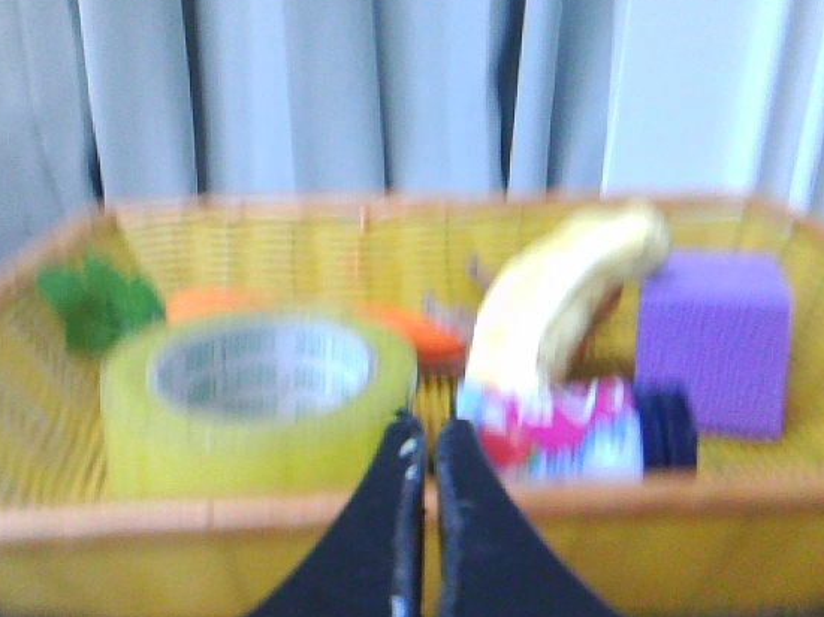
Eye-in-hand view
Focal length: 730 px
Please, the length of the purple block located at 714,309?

86 mm.

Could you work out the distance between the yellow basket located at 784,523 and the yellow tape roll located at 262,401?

205 mm.

